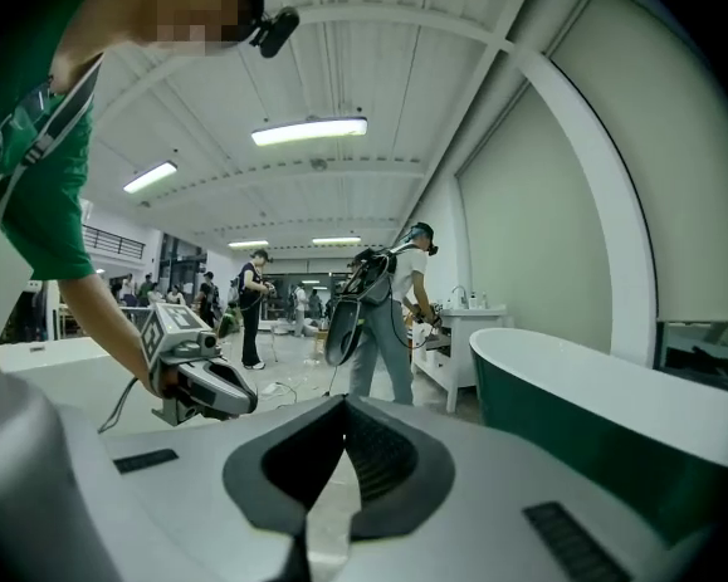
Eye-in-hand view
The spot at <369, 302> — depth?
3.9 feet
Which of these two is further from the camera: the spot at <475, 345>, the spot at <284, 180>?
the spot at <284, 180>
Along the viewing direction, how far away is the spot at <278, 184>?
9.2 feet
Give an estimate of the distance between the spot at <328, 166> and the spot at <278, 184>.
3.4 feet
